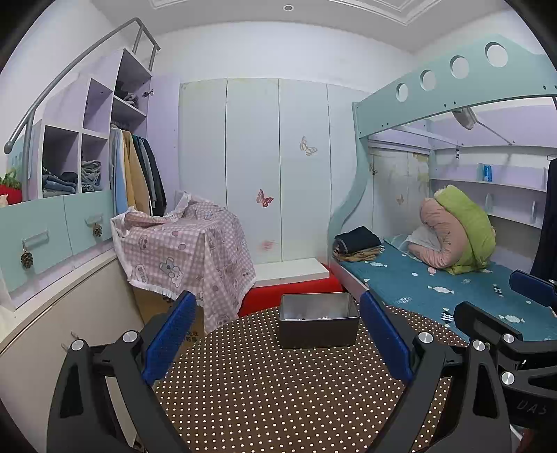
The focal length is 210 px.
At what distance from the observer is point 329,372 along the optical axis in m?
0.297

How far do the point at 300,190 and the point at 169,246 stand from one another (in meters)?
1.094

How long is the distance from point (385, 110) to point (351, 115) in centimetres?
46.7

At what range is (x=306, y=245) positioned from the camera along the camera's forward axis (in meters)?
1.732

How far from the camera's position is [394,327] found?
0.076 meters

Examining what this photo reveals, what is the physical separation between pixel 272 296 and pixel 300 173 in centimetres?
92.1

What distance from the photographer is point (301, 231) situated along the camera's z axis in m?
1.700

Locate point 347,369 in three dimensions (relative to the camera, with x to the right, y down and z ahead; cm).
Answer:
(11.3, 22.6, 29.5)

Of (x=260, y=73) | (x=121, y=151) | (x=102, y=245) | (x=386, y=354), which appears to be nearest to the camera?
(x=386, y=354)

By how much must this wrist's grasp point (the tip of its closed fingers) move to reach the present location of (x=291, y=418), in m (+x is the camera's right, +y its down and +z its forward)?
(0.016, 0.217, 0.083)

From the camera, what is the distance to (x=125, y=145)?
886 millimetres

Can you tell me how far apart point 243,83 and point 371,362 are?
5.945ft

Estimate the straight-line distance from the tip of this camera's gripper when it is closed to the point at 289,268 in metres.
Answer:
1.463

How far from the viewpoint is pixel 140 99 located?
1156 mm

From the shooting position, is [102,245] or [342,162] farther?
[342,162]

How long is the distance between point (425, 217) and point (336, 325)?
150.5cm

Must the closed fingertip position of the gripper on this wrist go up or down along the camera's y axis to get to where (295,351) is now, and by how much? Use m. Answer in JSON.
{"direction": "down", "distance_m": 0.182}

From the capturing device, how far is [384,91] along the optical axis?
1081 millimetres

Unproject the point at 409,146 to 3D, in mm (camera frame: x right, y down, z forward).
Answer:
(1222, -826, 1648)

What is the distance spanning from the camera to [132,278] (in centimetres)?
77.8

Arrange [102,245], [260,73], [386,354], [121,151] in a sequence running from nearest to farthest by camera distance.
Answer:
[386,354]
[102,245]
[121,151]
[260,73]

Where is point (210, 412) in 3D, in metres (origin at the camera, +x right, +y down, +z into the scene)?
(-0.100, 0.257, 0.218)

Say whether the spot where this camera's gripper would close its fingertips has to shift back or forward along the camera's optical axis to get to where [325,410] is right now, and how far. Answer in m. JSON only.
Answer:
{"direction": "forward", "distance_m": 0.091}

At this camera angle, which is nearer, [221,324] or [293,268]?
[221,324]

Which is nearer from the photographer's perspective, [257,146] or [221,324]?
[221,324]

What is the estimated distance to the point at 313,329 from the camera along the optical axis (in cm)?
35.6

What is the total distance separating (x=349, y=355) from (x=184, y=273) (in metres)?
0.704
